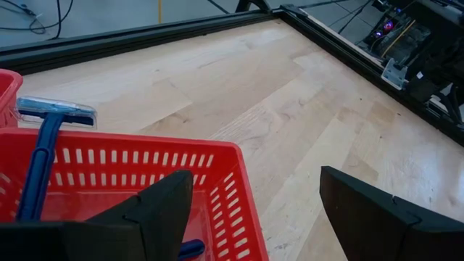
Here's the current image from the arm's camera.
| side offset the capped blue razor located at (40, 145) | Left: 11.9cm. |
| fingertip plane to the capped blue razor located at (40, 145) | 2.4cm. |
